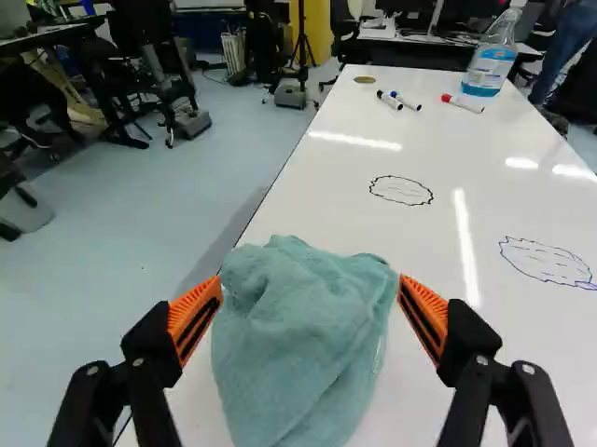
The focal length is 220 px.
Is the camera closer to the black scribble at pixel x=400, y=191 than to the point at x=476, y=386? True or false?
false
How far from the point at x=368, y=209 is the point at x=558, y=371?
10.4 inches
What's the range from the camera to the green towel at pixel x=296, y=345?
6.3 inches
